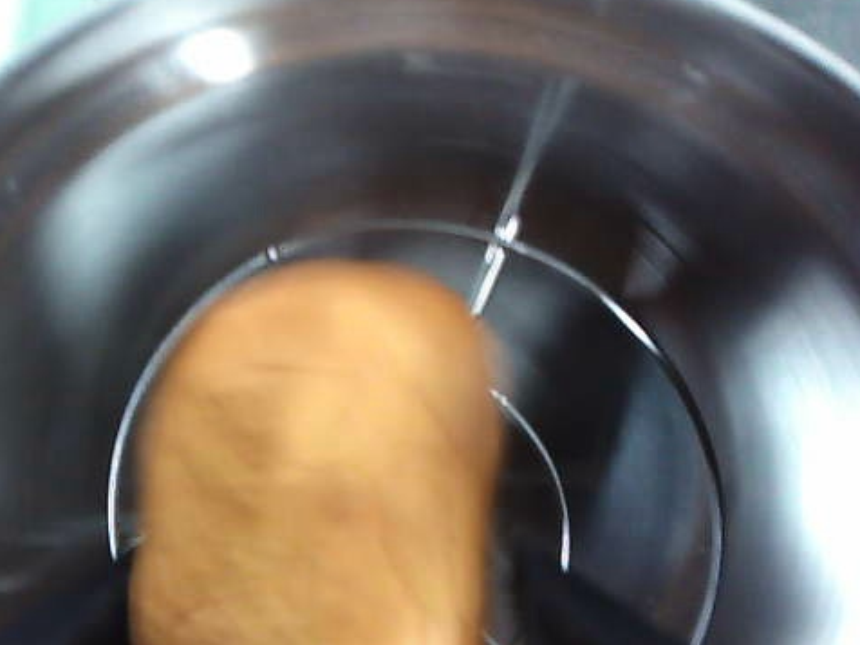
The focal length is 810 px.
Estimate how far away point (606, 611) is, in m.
0.097
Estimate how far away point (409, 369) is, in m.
0.097
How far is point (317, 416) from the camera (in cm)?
9.4
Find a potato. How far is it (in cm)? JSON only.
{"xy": [306, 541], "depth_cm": 9.2}
